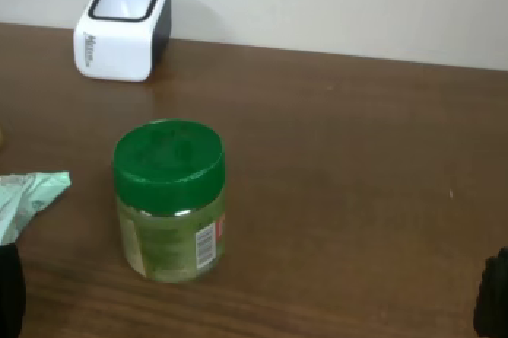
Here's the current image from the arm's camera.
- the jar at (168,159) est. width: 2.4 inches
